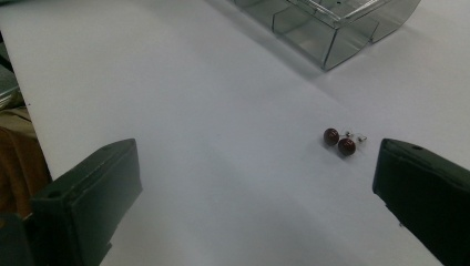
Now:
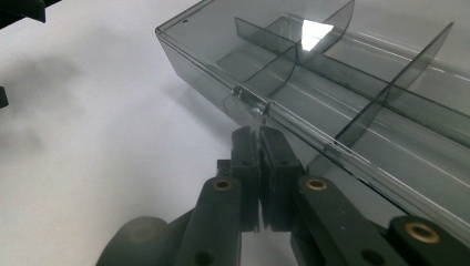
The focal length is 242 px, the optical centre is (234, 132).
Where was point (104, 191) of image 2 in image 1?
[152, 34]
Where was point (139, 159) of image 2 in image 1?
[174, 22]
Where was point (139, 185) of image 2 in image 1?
[175, 33]
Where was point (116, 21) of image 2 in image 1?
out of view
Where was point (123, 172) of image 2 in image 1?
[164, 27]
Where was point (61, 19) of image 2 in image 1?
out of view
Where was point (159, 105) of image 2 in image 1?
out of view
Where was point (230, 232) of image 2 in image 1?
on the gripper
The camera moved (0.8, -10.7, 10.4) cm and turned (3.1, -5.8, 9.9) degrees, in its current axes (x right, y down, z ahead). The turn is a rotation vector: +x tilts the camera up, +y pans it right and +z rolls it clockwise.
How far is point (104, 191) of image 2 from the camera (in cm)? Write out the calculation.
In image 1: (152, 34)
Lens distortion: small
With the camera's turn undone = (152, 34) rotated by (-3.1, 5.8, -9.9) degrees = (166, 64)
Disparity in y = 64 − 191 = -127 px
Pixels from centre = 64 − 132 = -68 px
Depth = (focal length × move down − pixels from centre × move ahead) / disparity = (242 × (-10.7) − (-68) × 10.4) / (-127) = (-2589.4 − (-707.2)) / (-127) = -1882.2 / (-127) = 14.8 cm
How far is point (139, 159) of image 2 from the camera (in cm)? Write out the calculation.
In image 1: (174, 22)
Lens distortion: small
With the camera's turn undone = (174, 22) rotated by (-3.1, 5.8, -9.9) degrees = (184, 49)
Disparity in y = 49 − 159 = -110 px
Pixels from centre = 49 − 132 = -83 px
Depth = (focal length × move down − pixels from centre × move ahead) / disparity = (242 × (-10.7) − (-83) × 10.4) / (-110) = (-2589.4 − (-863.2)) / (-110) = -1726.2 / (-110) = 15.7 cm
